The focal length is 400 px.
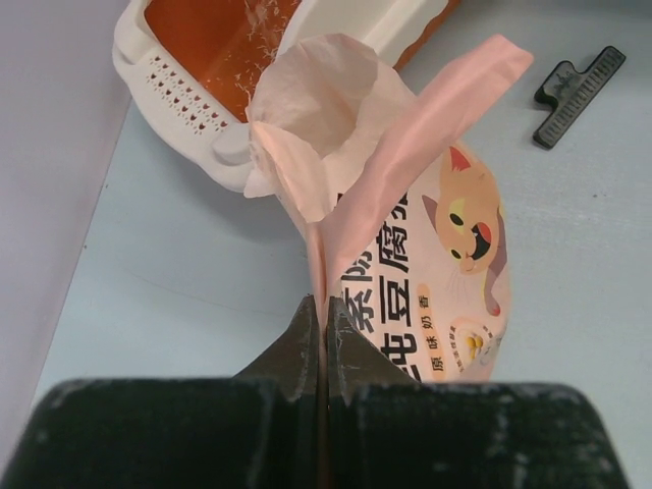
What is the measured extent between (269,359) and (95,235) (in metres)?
0.570

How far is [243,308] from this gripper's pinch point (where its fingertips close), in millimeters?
322

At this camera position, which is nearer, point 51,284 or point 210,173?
point 210,173

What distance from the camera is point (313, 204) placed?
6.14 inches

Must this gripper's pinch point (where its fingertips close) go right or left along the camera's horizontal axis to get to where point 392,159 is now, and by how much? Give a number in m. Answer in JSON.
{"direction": "right", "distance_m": 0.019}

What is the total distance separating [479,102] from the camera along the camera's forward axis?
10.9cm

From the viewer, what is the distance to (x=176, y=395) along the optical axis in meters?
0.033

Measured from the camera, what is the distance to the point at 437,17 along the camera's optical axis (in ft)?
1.267

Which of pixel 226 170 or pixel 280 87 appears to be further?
pixel 226 170

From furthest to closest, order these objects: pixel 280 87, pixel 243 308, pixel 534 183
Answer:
1. pixel 243 308
2. pixel 534 183
3. pixel 280 87

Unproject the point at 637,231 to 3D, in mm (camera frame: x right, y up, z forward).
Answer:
(258, 13, 331)

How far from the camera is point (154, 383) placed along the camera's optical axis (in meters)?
0.034

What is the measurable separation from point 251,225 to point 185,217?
99mm

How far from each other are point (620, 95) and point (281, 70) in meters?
0.333

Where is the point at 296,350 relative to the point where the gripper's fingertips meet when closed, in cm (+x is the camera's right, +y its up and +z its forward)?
(-0.6, -0.6, -5.8)

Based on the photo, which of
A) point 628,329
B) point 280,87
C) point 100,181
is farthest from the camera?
point 100,181

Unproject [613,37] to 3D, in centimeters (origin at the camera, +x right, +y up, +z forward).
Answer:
(26.0, 19.3, 36.1)

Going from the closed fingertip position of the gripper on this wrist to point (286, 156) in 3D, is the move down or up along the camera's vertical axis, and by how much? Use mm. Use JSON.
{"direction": "up", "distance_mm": 55}

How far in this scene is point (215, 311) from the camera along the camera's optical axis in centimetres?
46.5

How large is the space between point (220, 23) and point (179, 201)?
8.95 inches

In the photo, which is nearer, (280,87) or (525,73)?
(280,87)

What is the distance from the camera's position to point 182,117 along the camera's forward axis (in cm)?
38.6

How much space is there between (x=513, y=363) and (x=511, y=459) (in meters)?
0.360

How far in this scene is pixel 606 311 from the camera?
0.329 meters

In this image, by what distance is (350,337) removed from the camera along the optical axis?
0.101 metres

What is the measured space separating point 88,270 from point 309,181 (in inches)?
20.28

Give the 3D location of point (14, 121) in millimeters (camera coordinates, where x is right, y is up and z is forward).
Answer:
(-376, 150, 470)
